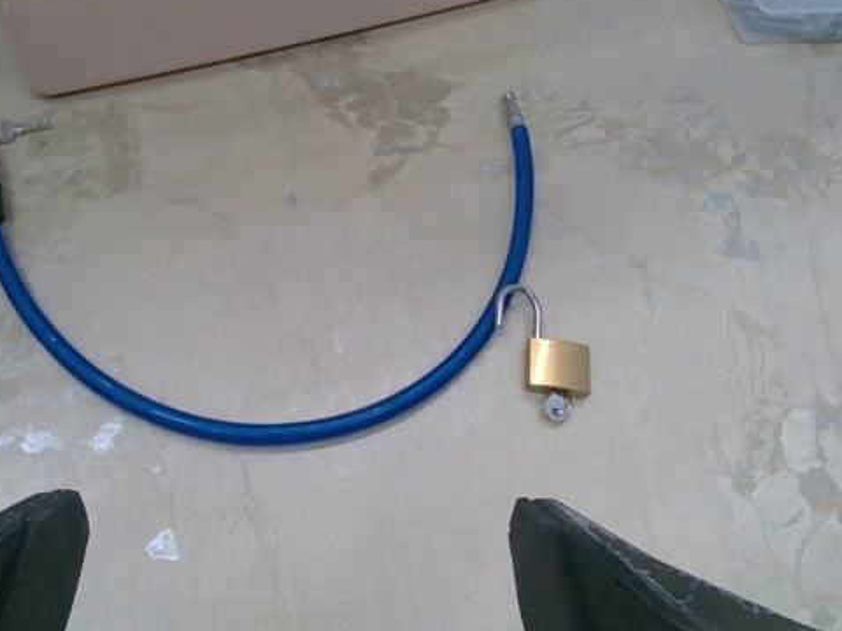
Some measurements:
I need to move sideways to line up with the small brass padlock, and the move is 5.5in right.
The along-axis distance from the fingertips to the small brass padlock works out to 8.8in.
